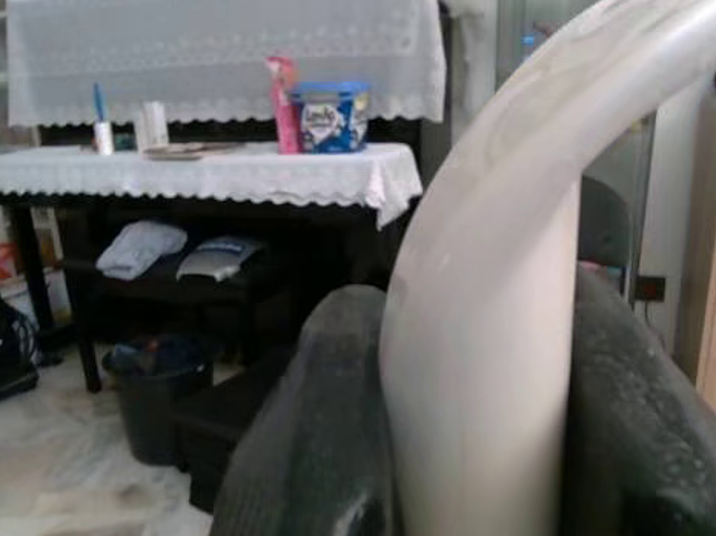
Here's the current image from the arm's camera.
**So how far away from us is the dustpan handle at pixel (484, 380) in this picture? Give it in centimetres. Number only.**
6.3

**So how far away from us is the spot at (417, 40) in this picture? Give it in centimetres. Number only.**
147.3

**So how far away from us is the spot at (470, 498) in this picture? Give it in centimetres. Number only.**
6.7

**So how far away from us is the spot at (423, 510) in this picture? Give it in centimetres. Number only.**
6.9

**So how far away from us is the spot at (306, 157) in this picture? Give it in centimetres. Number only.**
144.6

